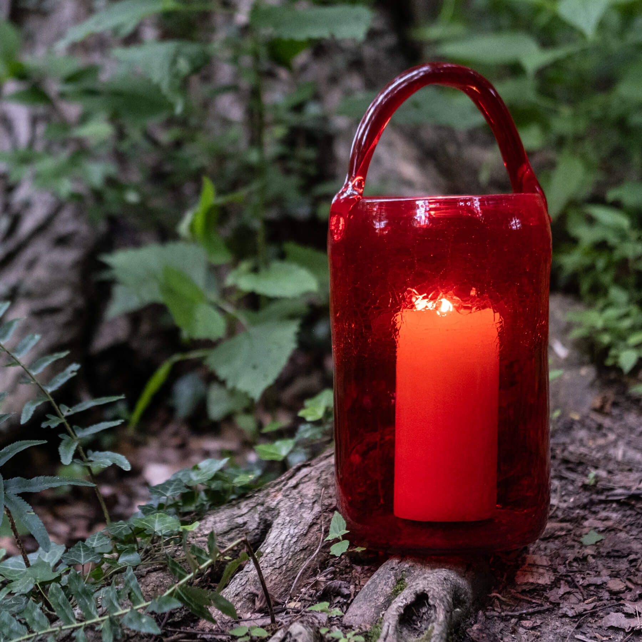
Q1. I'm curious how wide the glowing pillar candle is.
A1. 69 millimeters

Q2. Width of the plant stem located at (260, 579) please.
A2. 4 millimeters

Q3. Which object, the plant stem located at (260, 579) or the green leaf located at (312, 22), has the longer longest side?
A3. the green leaf

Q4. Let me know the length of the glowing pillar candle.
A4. 152 millimeters

